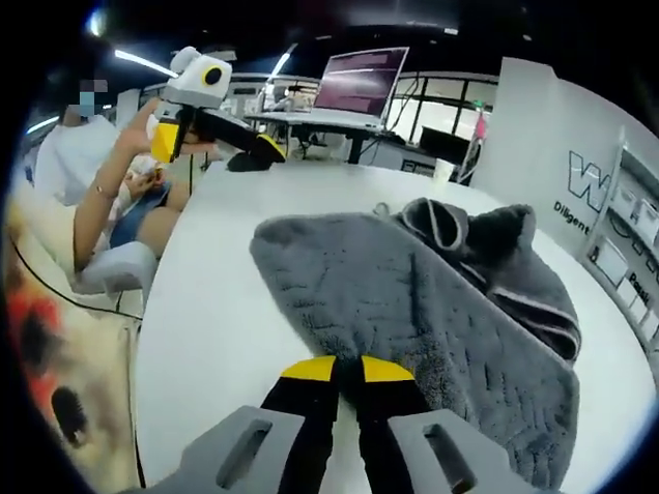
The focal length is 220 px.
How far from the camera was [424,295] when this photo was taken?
0.158m

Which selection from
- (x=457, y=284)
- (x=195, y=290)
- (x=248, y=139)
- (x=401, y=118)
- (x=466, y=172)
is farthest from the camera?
(x=401, y=118)

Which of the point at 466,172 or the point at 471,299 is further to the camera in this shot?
the point at 466,172

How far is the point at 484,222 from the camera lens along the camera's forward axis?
21.6 centimetres

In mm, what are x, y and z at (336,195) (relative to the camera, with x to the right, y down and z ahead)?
(11, -90, 373)

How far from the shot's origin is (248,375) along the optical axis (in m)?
0.104

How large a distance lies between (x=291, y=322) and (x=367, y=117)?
523 mm

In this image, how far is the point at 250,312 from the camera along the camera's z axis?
0.473ft

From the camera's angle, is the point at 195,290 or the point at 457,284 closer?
the point at 195,290

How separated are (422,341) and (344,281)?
7.7 centimetres

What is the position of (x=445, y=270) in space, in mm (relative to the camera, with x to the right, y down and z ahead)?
(110, 22, 188)

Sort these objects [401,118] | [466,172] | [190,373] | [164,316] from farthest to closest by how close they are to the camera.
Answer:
[401,118] > [466,172] > [164,316] > [190,373]

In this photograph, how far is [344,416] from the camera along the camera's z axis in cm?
9.2

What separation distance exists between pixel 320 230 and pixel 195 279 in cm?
12.8

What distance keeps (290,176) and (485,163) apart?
2562 millimetres

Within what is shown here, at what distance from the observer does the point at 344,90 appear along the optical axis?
21.04 inches

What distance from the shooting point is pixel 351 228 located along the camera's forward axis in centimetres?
22.7

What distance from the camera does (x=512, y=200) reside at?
1793mm

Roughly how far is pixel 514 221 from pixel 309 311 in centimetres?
23.6

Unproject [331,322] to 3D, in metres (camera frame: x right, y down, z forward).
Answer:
(0.001, 0.050, 0.140)

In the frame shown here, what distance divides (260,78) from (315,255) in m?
6.346

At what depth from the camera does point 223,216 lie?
0.252 metres

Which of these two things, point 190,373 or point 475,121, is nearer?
point 190,373
